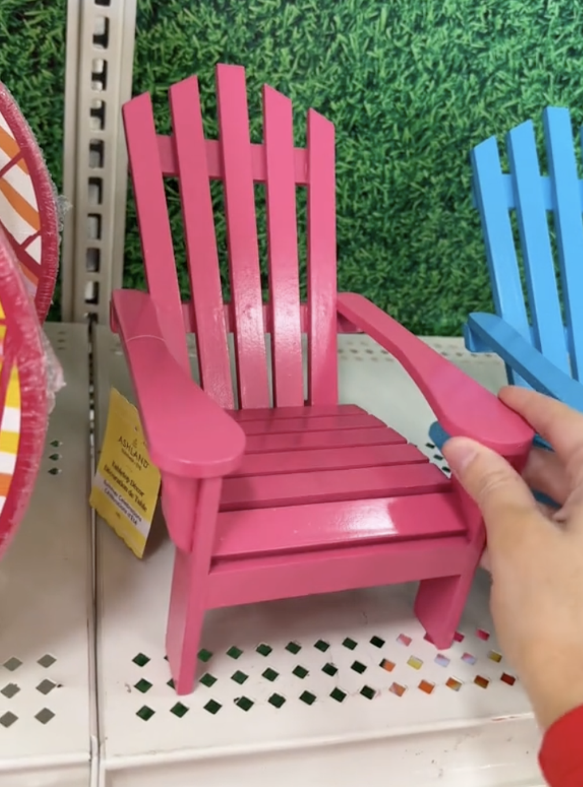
The blue wooden slat located at 498,238 — how wide is it in reality? Tell me briefly.

Looks like 1.3 cm.

Depth reading at the chair seat located at 328,486? Tell me briefly.

Depth: 40.5 cm.

real length of the yellow price tag? Tell me briefly.

About 6.8 cm.

